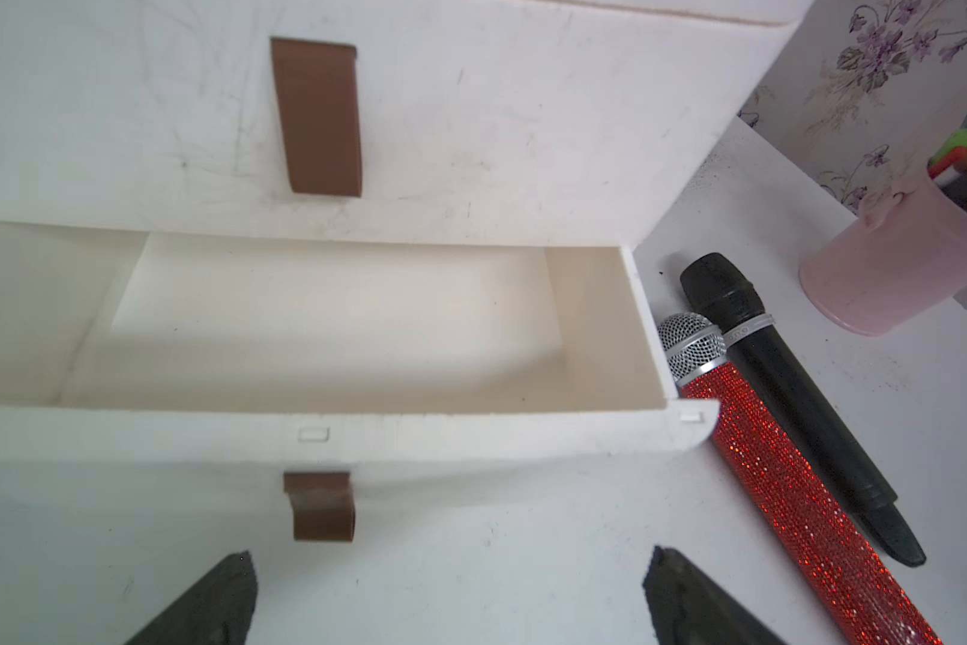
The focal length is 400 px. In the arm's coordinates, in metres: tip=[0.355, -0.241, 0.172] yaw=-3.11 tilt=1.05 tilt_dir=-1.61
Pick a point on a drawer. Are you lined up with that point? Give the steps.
Drawer: pixel (445, 425)
Where the gripper would land if lowered straight down: (422, 603)
Gap right in the picture ≈ -0.001 m
Gap up in the picture ≈ 0.040 m
Picture right, in the arm's axes = (cos(yaw), sin(yaw)) = (cos(-3.11), sin(-3.11)) = (-1.000, -0.032)
Picture up, in the arm's axes = (-sin(yaw), cos(yaw)) = (0.032, -1.000)
Move = gap right × picture right + gap up × picture up = -0.001 × (-1.000, -0.032) + 0.040 × (0.032, -1.000) = (0.002, -0.040) m
Goal = tip + move = (0.355, -0.241) + (0.002, -0.040) = (0.357, -0.281) m
Distance to move = √(0.002² + (-0.040)²) = 0.040 m
Lined up (within 0.02 m)? 0.040 ≥ 0.02, so no
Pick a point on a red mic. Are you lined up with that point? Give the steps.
Red mic: pixel (801, 507)
Where the gripper would land if lowered straight down: (422, 603)
Gap right in the picture ≈ 0.237 m
Gap up in the picture ≈ 0.049 m
Picture right, in the arm's axes = (cos(yaw), sin(yaw)) = (cos(-3.11), sin(-3.11)) = (-1.000, -0.032)
Picture up, in the arm's axes = (-sin(yaw), cos(yaw)) = (0.032, -1.000)
Move = gap right × picture right + gap up × picture up = 0.237 × (-1.000, -0.032) + 0.049 × (0.032, -1.000) = (-0.235, -0.057) m
Goal = tip + move = (0.355, -0.241) + (-0.235, -0.057) = (0.120, -0.298) m
Distance to move = √((-0.235)² + (-0.057)²) = 0.242 m
Lined up (within 0.02 m)? 0.242 ≥ 0.02, so no
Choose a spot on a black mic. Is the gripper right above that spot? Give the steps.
Black mic: pixel (789, 395)
Where the gripper would land if lowered straight down: (422, 603)
Gap right in the picture ≈ 0.263 m
Gap up in the picture ≈ 0.122 m
Picture right, in the arm's axes = (cos(yaw), sin(yaw)) = (cos(-3.11), sin(-3.11)) = (-1.000, -0.032)
Picture up, in the arm's axes = (-sin(yaw), cos(yaw)) = (0.032, -1.000)
Move = gap right × picture right + gap up × picture up = 0.263 × (-1.000, -0.032) + 0.122 × (0.032, -1.000) = (-0.259, -0.130) m
Goal = tip + move = (0.355, -0.241) + (-0.259, -0.130) = (0.096, -0.371) m
Distance to move = √((-0.259)² + (-0.130)²) = 0.290 m
Lined up (within 0.02 m)? 0.290 ≥ 0.02, so no
